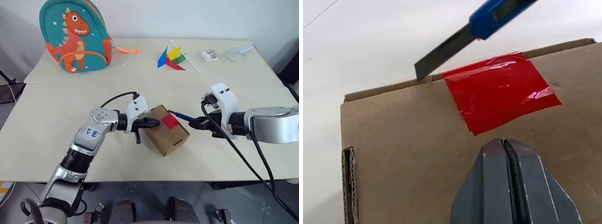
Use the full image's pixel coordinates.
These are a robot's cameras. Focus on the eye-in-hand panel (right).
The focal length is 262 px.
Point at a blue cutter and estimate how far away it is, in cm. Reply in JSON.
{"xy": [502, 8], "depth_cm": 11.1}
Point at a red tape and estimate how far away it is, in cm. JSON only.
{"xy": [498, 92], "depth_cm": 13.3}
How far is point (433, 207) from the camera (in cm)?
9.3
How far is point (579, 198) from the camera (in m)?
0.095
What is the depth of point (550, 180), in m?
0.070
